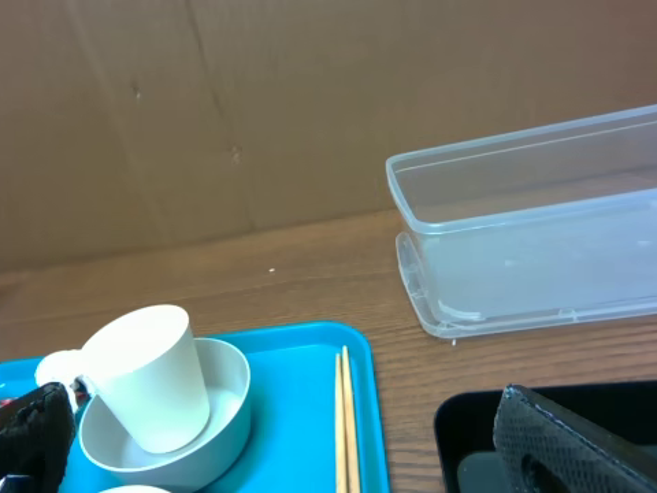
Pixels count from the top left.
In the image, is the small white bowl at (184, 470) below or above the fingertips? In the image, the small white bowl at (184, 470) is below the fingertips.
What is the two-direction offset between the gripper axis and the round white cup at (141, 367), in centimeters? It's 8.7 cm left and 11.1 cm down.
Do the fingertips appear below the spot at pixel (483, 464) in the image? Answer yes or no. No.
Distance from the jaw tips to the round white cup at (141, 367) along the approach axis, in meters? 0.144 m in the pointing direction.
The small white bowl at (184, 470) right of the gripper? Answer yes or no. No
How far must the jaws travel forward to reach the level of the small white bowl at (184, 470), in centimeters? About 11.5 cm, forward only.
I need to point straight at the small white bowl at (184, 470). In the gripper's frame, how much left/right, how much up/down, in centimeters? It's 6.0 cm left and 16.4 cm down.
